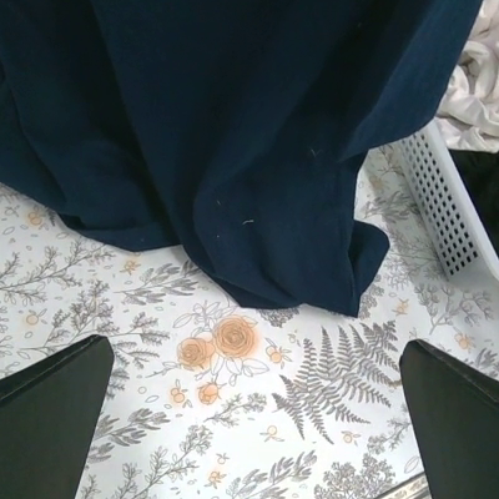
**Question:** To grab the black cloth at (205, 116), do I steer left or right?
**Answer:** left

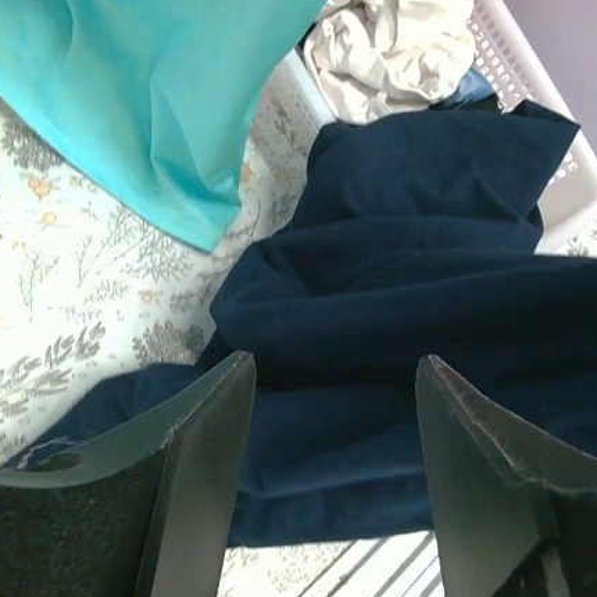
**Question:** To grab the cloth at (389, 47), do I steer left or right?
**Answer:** right

